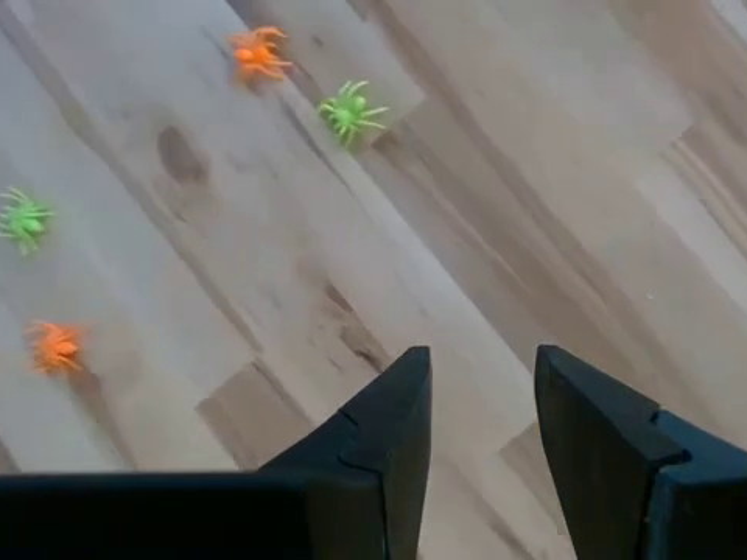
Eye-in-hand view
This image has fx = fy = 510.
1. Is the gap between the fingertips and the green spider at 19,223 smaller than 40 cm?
yes
